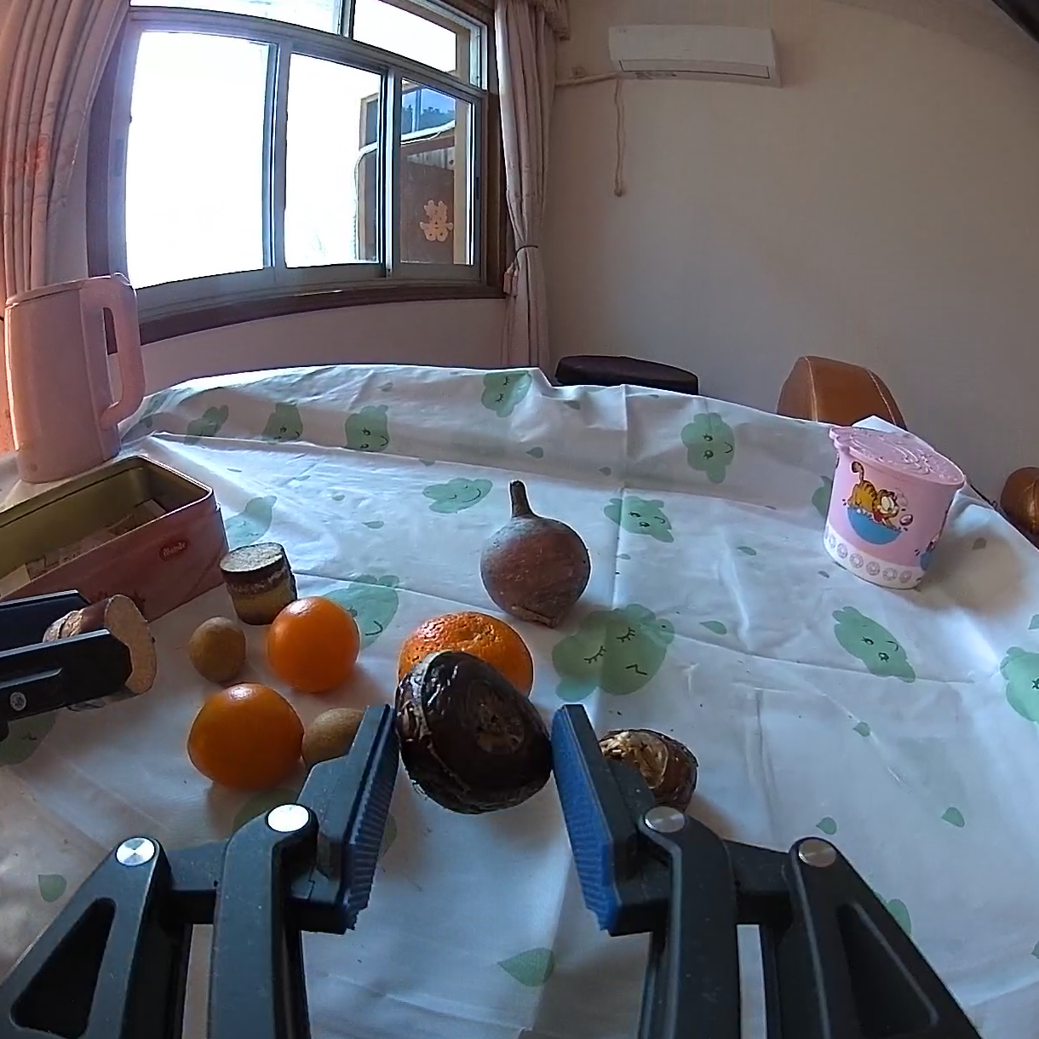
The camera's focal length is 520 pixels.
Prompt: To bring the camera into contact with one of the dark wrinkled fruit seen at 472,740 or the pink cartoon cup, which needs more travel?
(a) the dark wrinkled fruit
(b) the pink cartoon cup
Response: b

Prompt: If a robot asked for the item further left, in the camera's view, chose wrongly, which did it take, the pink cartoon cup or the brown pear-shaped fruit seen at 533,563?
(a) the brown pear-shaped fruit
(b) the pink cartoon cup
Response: b

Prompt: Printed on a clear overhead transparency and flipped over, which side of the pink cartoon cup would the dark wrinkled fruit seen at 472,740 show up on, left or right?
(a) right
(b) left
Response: a

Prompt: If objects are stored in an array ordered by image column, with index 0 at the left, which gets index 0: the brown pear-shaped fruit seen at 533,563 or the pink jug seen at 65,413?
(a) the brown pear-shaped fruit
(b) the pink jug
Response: b

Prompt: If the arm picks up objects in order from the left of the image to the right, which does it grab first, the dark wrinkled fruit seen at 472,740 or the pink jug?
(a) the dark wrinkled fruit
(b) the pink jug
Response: b

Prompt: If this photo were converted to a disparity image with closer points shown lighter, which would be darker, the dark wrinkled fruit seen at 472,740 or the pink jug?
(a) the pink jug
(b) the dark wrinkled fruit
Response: a

